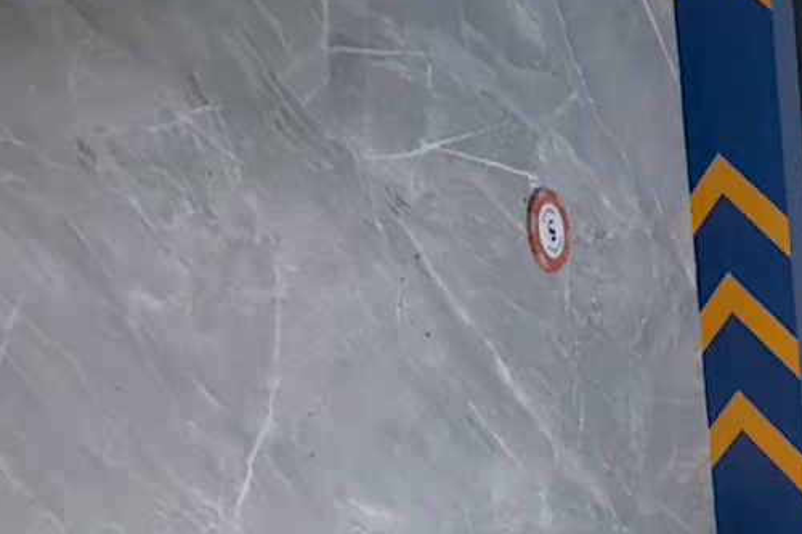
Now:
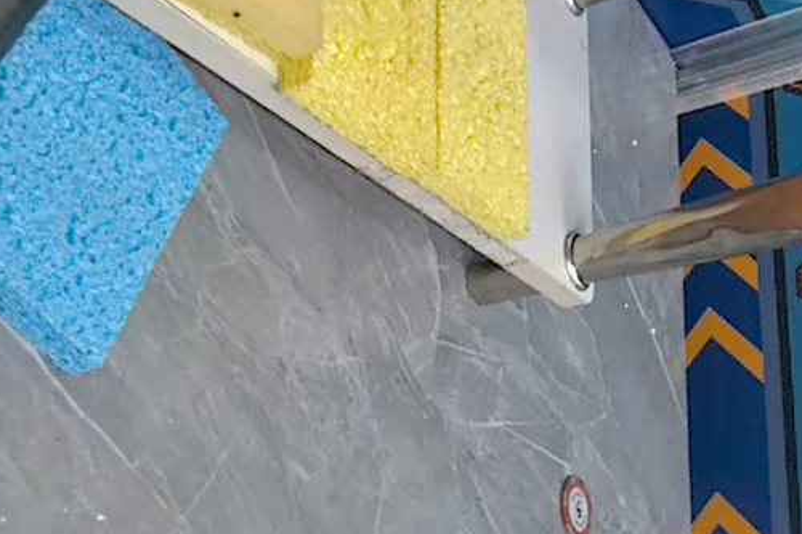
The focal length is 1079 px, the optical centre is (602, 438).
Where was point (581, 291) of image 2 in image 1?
out of view
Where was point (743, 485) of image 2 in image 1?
[750, 142]
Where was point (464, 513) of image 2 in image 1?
[399, 283]
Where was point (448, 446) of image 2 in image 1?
[365, 197]
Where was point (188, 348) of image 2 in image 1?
out of view
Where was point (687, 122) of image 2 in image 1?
out of view
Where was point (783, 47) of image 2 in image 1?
out of view
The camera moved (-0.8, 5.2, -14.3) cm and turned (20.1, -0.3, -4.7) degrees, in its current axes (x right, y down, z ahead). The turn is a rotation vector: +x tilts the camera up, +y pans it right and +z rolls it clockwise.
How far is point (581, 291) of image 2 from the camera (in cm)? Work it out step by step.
Match in image 1: out of view, so can't triangulate
Depth by eye ≈ 59.4 cm
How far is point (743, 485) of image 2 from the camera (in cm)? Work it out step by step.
Match in image 1: (750, 142)
Lens distortion: small, but non-square pixels can throw off triangulation
Depth by eye ≈ 94.8 cm
